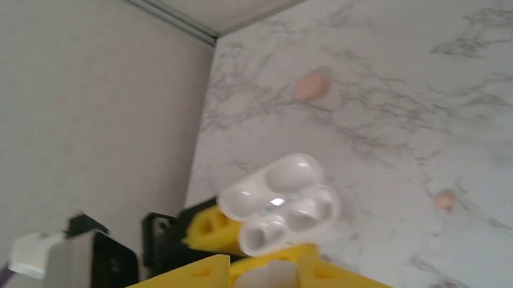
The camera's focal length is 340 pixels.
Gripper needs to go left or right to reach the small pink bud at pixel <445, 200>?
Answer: Right, no doubt.
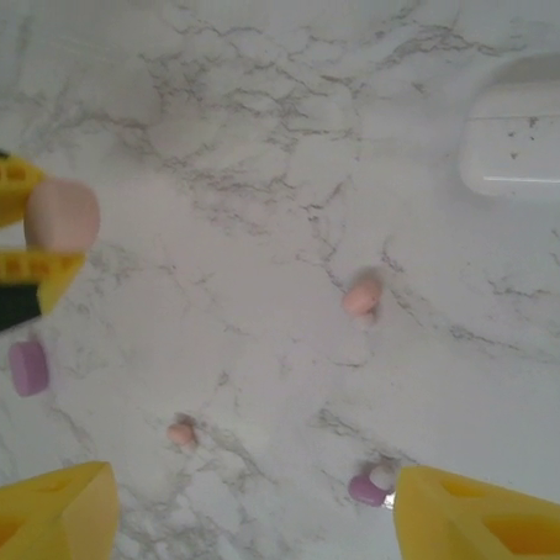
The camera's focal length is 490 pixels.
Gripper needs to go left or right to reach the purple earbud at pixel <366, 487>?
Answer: Right, no doubt.
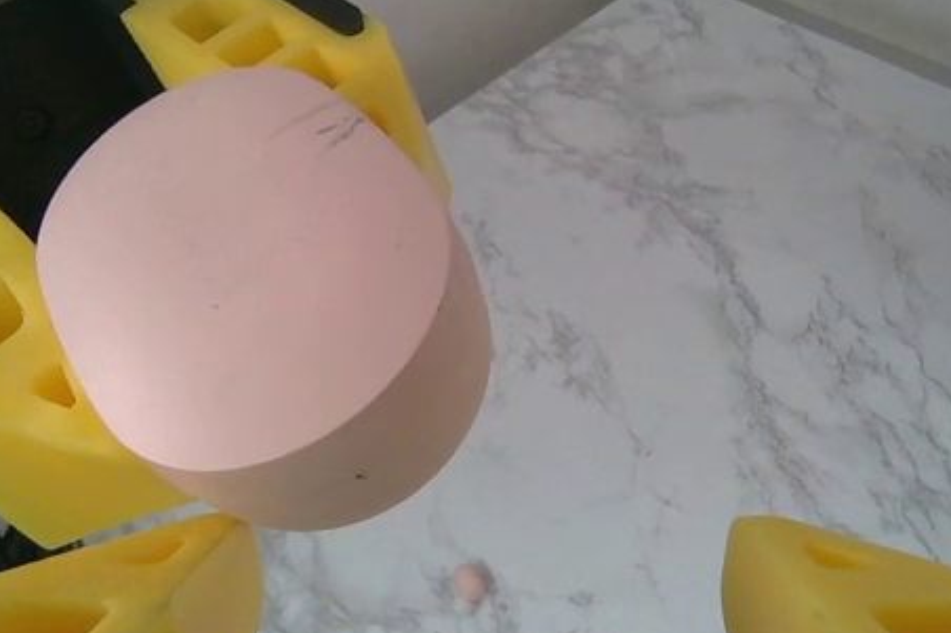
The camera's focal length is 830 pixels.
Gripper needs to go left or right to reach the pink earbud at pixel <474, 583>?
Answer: Left, no doubt.
